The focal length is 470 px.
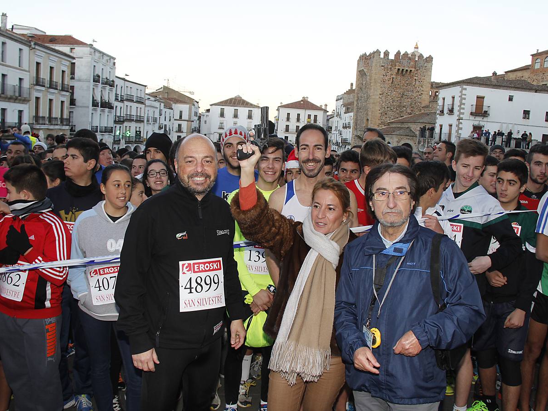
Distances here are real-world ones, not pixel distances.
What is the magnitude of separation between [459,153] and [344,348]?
244 centimetres

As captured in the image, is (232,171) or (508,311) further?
(232,171)

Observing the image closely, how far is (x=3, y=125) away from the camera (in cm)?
3405

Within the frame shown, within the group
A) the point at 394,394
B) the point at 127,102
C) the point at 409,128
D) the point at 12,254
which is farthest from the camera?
the point at 127,102

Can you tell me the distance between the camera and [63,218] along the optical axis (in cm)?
437

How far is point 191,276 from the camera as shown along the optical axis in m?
3.01

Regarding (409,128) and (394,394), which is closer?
(394,394)

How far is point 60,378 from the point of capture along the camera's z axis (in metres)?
3.73

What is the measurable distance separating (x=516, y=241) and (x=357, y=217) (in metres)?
1.30

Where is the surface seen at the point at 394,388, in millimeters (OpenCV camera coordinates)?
(684, 1044, 2686)

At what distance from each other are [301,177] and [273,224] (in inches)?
39.6

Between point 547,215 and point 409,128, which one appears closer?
point 547,215

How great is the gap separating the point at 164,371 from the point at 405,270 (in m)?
1.63

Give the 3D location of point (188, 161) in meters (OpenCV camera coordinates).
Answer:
(-0.56, -0.28, 3.04)

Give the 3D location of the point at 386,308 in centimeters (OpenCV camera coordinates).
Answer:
(65, 60, 275)

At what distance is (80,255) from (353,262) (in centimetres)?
227

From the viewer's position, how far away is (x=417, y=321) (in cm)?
271

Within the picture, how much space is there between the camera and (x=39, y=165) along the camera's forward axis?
251 inches

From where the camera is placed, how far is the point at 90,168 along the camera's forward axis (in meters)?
4.64

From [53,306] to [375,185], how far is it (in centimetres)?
260

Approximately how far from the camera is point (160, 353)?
9.73 feet

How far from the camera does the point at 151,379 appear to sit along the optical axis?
9.80 feet

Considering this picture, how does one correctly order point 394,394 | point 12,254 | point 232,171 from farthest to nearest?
point 232,171 > point 12,254 > point 394,394
